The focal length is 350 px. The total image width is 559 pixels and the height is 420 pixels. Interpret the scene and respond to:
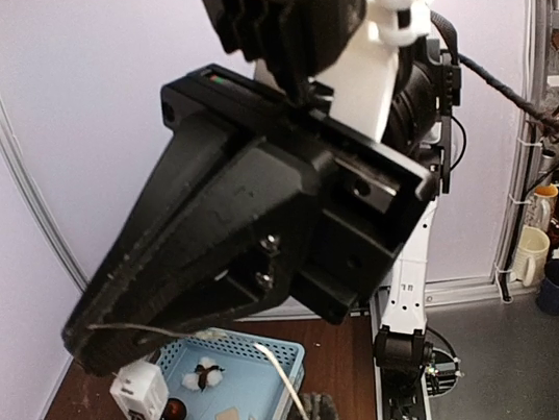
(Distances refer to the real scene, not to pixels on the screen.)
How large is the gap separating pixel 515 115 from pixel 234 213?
579 millimetres

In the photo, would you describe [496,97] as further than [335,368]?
No

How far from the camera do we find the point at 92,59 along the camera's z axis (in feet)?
1.751

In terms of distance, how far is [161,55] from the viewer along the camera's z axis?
52.0 centimetres

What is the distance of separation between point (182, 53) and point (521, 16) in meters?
0.527

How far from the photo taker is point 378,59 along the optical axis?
8.8 centimetres

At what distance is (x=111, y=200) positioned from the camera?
0.687 meters

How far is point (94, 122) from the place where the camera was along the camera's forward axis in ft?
1.960

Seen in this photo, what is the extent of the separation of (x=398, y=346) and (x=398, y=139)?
386 millimetres

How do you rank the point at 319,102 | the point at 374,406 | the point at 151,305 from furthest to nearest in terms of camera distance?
the point at 374,406 → the point at 319,102 → the point at 151,305

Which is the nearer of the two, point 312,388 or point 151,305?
point 151,305

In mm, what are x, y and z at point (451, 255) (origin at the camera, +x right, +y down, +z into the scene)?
(349, 91, 649)

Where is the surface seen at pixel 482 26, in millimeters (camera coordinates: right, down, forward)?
(290, -276, 407)

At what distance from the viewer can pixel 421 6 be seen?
2.74 inches

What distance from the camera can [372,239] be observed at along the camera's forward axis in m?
0.103

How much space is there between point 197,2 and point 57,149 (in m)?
0.424

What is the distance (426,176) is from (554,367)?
0.632 m

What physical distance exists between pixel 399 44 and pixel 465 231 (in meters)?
0.635

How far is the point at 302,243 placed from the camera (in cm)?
10.8

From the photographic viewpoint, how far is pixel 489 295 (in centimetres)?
62.6

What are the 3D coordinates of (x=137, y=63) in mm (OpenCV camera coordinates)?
(-242, -249, 529)

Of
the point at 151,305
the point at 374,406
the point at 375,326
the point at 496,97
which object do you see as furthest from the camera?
the point at 375,326

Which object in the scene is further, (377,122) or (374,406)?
(374,406)
